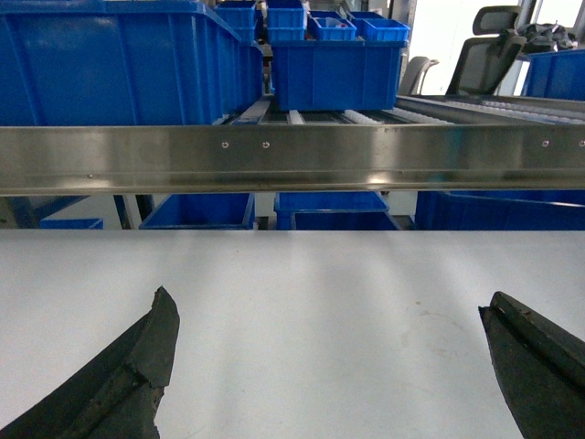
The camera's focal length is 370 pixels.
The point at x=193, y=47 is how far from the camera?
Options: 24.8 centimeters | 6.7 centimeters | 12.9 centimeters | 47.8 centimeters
47.8 centimeters
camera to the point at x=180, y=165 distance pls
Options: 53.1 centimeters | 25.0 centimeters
53.1 centimeters
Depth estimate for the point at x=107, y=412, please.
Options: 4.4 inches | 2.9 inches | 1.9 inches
2.9 inches
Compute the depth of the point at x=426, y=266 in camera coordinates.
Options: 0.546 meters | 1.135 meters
0.546 meters
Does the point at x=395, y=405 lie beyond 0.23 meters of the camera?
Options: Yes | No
Yes
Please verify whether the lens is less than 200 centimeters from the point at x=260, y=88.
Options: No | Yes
Yes
